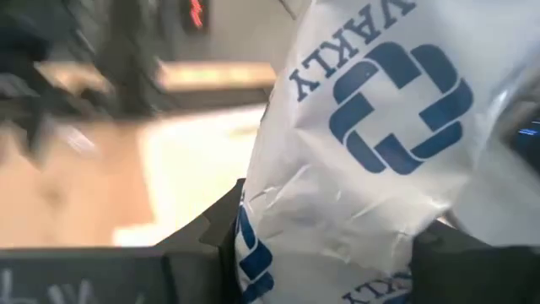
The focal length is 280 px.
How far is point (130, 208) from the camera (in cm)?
49.1
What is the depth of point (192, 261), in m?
0.052
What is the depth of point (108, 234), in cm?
45.3
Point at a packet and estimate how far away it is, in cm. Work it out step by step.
Location: (400, 80)
Endpoints: (269, 106), (466, 180)
Size in pixels = sqrt((466 - 269)^2 + (180 - 106)^2) = 210 px
Physical size ≈ 4.8 cm
Distance from the camera = focal length * physical size / size in pixels = 280 * 4.8 / 210 = 6.4 cm
